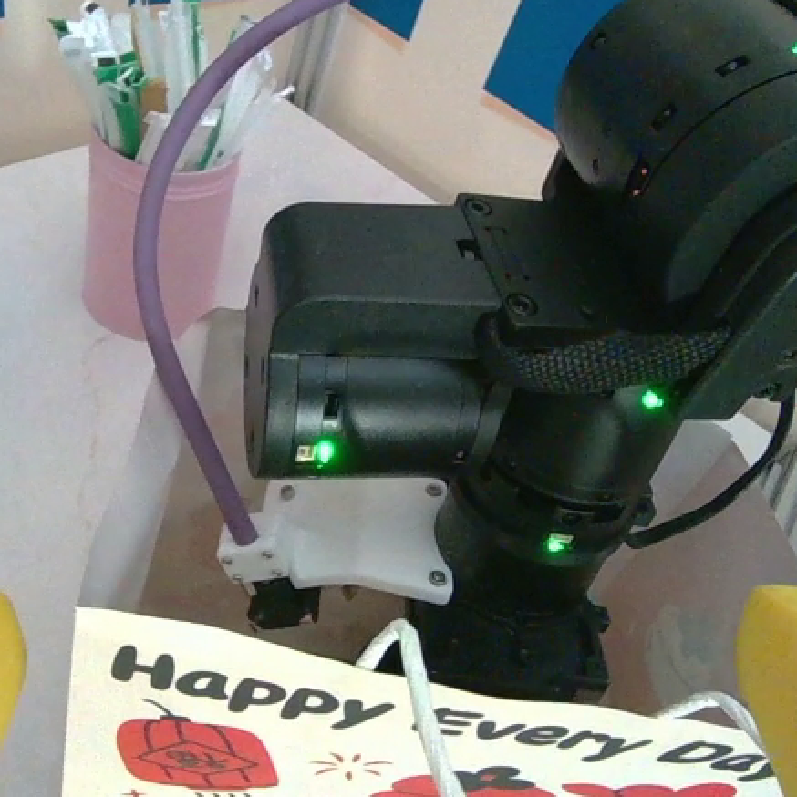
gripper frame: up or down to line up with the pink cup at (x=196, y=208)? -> down
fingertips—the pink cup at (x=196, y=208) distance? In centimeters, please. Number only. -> 44.0
